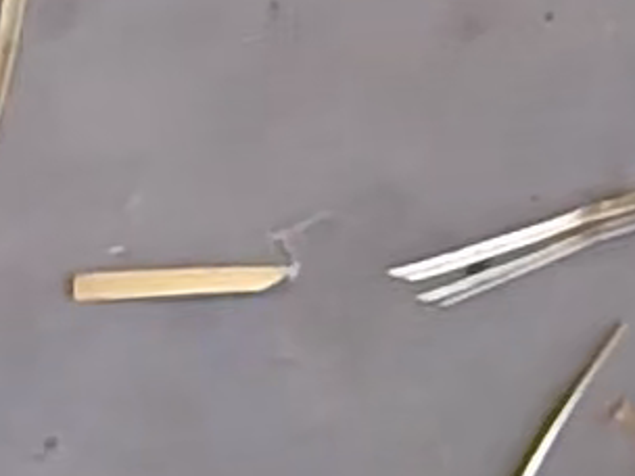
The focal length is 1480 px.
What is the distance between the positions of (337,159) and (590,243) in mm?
99

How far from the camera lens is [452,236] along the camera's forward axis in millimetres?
517

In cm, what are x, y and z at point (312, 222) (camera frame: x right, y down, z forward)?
(-0.2, -0.6, 53.1)

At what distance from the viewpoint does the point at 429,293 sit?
19.89 inches

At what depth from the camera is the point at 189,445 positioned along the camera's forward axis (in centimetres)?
48.0

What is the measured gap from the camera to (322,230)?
528 millimetres

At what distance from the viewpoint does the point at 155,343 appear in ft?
1.65

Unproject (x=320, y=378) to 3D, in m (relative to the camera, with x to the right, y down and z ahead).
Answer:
(0.001, 0.047, 0.490)

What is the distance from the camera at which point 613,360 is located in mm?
489

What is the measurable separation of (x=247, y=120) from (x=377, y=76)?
0.173 feet

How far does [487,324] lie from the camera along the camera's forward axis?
1.637ft

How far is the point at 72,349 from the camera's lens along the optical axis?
50.5 centimetres

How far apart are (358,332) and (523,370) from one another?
57mm

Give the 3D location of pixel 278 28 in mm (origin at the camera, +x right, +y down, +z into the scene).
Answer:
(-15, -83, 592)

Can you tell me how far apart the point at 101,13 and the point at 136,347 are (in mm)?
161

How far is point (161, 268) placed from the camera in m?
0.52
